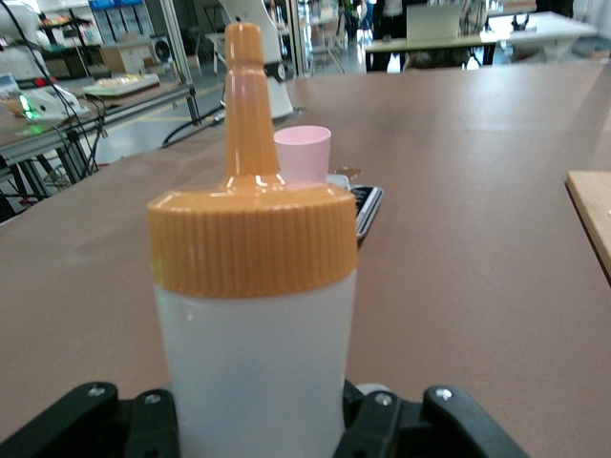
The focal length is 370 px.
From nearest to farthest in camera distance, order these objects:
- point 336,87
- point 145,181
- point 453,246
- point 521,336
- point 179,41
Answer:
point 521,336
point 453,246
point 145,181
point 336,87
point 179,41

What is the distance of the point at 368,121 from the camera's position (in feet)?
3.055

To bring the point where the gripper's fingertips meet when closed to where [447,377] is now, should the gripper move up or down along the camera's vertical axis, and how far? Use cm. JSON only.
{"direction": "down", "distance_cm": 5.9}

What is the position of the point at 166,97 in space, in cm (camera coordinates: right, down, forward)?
(-67.6, -63.6, 175.5)

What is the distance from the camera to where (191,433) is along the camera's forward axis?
0.302ft

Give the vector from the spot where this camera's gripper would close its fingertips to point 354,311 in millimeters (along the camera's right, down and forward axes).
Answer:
(58, 21, 207)

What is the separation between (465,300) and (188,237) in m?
0.358

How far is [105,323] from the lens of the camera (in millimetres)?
391

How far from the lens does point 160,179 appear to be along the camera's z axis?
73.1cm

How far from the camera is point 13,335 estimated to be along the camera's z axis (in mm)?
389

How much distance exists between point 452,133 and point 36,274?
789 mm

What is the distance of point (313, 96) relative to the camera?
125.3cm

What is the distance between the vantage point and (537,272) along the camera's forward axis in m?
0.393

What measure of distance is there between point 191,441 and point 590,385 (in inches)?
12.43

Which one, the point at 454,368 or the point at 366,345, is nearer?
the point at 454,368

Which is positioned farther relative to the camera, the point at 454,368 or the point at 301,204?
the point at 454,368

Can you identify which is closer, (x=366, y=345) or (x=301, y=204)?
(x=301, y=204)

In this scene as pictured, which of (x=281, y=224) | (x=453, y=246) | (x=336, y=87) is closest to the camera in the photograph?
(x=281, y=224)

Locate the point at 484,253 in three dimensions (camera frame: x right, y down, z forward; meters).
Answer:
(0.206, 0.026, 0.430)

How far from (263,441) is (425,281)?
34.8 centimetres

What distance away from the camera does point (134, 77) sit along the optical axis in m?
1.816

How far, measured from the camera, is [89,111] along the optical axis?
1.430m

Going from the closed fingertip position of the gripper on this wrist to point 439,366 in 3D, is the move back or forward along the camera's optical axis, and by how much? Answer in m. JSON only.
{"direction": "forward", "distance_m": 0.142}

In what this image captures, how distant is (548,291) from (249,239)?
1.299 feet

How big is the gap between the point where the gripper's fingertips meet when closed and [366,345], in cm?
18.5

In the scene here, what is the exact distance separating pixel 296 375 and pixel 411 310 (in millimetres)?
309

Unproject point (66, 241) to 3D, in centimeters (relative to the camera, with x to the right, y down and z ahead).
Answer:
(-36.4, 1.7, 55.1)
